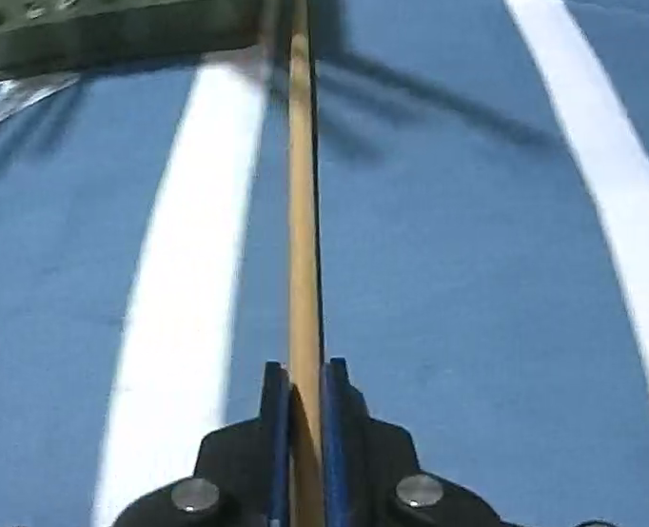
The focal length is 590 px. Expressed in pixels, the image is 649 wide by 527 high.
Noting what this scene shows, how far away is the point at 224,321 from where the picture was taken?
15.1 centimetres

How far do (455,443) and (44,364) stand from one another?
10.8 cm

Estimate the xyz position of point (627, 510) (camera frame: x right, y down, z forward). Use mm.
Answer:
(70, 57, 113)

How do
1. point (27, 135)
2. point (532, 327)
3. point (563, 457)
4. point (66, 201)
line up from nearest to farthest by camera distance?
1. point (563, 457)
2. point (532, 327)
3. point (66, 201)
4. point (27, 135)

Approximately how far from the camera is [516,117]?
19.2 cm

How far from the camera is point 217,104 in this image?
0.206 meters

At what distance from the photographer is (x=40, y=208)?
0.181 meters

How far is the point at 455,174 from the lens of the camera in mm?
177

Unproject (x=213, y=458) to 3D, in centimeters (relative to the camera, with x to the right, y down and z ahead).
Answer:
(-1.8, 3.2, 8.9)

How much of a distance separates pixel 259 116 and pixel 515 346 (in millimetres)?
118

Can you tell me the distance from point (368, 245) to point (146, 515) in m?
0.106

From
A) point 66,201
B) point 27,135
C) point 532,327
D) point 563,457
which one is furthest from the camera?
point 27,135

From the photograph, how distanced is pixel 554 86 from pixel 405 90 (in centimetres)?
5.8

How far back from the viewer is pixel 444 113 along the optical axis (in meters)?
0.196

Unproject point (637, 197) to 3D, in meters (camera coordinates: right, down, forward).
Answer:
(0.100, -0.020, 0.167)

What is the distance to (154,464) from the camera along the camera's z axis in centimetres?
12.8

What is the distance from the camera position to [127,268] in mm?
163

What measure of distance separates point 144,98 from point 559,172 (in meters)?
0.154

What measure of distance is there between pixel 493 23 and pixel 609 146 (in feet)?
0.276

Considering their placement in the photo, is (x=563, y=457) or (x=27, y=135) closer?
(x=563, y=457)

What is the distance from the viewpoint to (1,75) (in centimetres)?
23.6

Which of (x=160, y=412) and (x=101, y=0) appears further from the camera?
(x=101, y=0)
